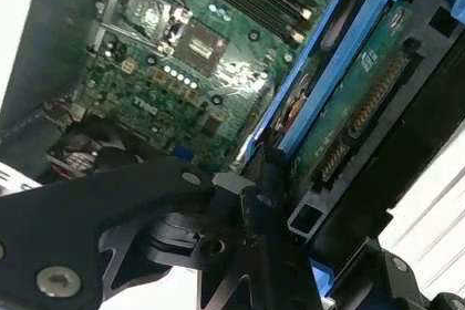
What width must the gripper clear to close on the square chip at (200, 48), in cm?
My estimate is 4.0 centimetres.
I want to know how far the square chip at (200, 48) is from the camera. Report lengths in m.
0.426 metres, roughly.
